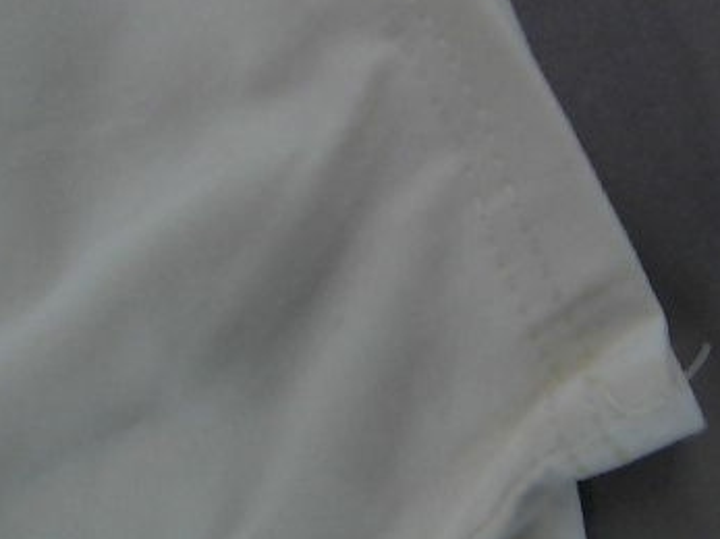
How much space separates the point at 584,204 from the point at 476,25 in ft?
0.105

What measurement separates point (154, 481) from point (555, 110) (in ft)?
0.279

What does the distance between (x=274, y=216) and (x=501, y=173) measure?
3.6 centimetres

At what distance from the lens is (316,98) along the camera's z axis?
0.495 feet

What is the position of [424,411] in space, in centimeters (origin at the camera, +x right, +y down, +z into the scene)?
(1.0, 2.2, 14.8)

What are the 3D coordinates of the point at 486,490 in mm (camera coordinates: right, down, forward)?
(19, 33, 145)

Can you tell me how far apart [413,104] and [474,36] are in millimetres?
14

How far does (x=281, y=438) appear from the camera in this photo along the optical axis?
0.488 ft

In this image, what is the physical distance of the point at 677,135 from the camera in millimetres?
154

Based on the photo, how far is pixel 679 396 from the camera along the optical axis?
0.142 m

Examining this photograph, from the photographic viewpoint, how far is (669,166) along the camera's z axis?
15.4 centimetres

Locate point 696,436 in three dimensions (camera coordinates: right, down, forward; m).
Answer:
(0.055, 0.027, 0.157)

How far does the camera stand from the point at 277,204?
0.150 meters

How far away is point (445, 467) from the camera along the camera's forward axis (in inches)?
5.80

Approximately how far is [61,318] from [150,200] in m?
0.024

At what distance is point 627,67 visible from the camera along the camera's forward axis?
153mm

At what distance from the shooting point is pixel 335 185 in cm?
15.0

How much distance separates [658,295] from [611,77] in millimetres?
36
